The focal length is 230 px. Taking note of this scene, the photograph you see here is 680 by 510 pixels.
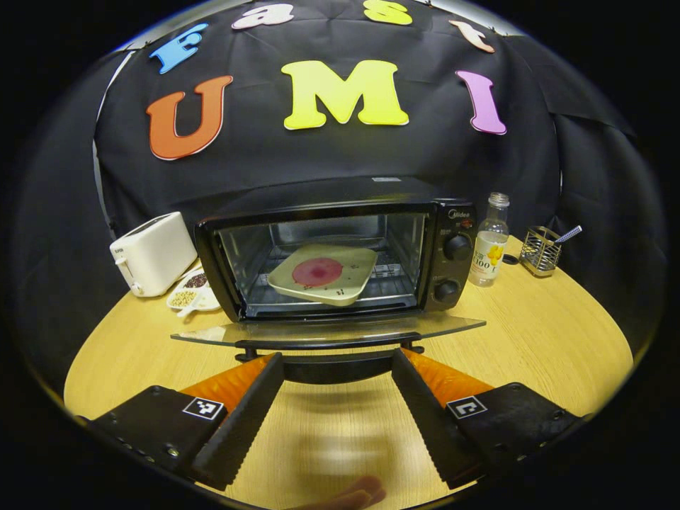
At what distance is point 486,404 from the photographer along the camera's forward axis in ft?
0.182

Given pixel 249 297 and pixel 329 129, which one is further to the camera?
pixel 329 129

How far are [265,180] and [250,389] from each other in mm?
561

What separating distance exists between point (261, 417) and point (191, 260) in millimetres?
553

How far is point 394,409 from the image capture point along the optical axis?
18.2cm

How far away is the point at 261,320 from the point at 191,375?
14.7cm

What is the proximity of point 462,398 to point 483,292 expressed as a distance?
13.31 inches

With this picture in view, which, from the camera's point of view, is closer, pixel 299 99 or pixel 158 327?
pixel 158 327

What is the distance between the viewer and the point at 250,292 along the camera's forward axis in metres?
0.317

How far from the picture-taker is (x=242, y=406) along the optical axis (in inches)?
2.78

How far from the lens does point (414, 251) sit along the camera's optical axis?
28.1 cm

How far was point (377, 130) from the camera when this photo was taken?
501 millimetres

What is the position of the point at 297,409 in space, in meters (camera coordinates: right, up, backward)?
(-0.046, -0.192, -0.190)

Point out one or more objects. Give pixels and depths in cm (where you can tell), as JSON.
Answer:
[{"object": "glass door", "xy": [329, 331]}, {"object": "electric oven", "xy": [343, 255], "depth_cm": 37.8}, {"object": "round red slice", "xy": [317, 271], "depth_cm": 33.9}]

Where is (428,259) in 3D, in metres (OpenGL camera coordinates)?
(0.104, -0.006, -0.250)

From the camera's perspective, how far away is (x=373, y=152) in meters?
0.526

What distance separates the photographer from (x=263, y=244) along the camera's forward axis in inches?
15.83
